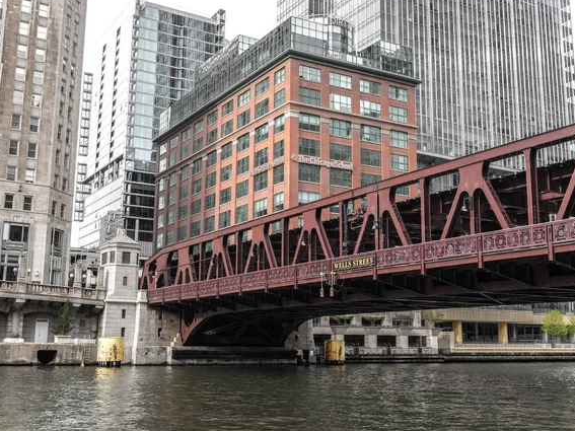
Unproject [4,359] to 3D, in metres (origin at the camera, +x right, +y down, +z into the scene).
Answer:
(-28.26, 14.39, 70.53)

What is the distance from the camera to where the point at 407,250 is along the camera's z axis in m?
42.5

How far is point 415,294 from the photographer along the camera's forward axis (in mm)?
46498

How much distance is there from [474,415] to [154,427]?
626 inches

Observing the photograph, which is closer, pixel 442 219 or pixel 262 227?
pixel 442 219

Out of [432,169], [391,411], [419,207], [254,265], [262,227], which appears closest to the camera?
[391,411]

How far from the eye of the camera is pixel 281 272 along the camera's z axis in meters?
54.8

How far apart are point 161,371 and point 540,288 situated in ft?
137

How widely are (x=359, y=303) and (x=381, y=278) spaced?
34.5ft

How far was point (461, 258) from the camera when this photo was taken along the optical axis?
38.6 m

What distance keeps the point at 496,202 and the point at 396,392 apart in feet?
55.1

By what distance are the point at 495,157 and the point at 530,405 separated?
14393mm

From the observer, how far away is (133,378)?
57.8 meters

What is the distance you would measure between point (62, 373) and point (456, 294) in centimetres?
3611

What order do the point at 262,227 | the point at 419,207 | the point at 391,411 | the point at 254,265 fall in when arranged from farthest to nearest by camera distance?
the point at 254,265
the point at 262,227
the point at 419,207
the point at 391,411

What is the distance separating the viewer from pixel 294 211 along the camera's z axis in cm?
5631

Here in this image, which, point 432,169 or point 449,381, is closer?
point 432,169

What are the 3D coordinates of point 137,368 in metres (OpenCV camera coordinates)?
(-15.87, 16.19, 74.69)

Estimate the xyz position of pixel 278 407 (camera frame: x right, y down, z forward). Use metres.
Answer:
(-0.49, 10.30, 37.99)

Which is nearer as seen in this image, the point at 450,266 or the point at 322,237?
the point at 450,266

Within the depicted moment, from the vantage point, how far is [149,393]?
44.3 metres

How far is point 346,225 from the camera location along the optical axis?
50542 millimetres

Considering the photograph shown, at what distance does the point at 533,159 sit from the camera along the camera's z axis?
3655cm
